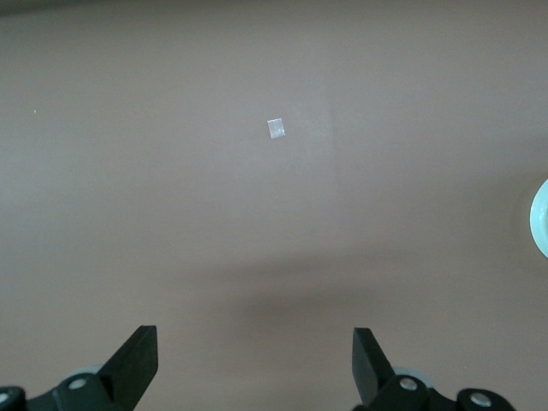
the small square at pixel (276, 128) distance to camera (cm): 56
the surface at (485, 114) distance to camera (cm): 54
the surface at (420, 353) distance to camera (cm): 57
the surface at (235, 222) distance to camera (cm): 58
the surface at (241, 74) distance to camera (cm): 56
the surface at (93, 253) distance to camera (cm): 60
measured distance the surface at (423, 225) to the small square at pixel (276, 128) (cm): 30
